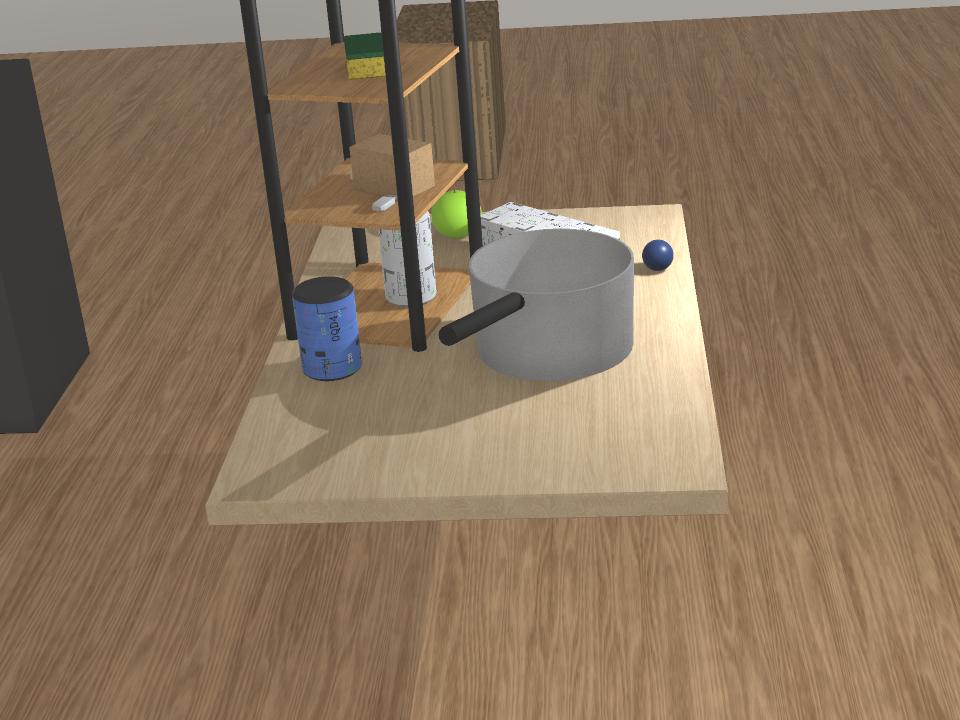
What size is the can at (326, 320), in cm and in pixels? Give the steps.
Actual span ~ 12.4 cm
Edges: (321, 277), (333, 380)
Span in pixels = sqrt((333 - 321)**2 + (380 - 277)**2) = 104 px
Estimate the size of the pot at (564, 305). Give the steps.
Actual span ~ 19.1 cm
Edges: (473, 305), (633, 305)
Span in pixels = 633 - 473 = 160 px
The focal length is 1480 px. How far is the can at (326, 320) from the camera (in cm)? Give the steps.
Distance from the camera = focal length * actual span / span in pixels = 1480 * 12.4 / 104 = 176.5 cm
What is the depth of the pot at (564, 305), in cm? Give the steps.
Distance from the camera = focal length * actual span / span in pixels = 1480 * 19.1 / 160 = 176.7 cm
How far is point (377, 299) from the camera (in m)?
1.991
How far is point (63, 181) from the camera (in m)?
4.986
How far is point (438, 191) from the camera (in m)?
1.890
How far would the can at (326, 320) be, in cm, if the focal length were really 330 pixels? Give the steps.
Distance from the camera = focal length * actual span / span in pixels = 330 * 12.4 / 104 = 39.3 cm
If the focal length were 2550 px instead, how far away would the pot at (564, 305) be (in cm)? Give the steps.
Distance from the camera = focal length * actual span / span in pixels = 2550 * 19.1 / 160 = 304.4 cm
